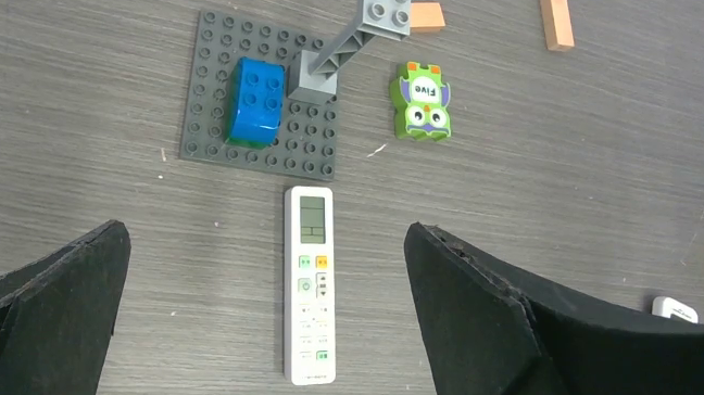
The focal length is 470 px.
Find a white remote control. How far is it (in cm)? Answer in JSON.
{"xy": [308, 201], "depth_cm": 37.2}
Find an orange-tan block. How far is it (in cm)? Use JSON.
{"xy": [553, 1], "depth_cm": 51.4}
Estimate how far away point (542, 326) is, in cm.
7.6
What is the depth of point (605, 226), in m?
0.49
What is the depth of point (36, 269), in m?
0.10
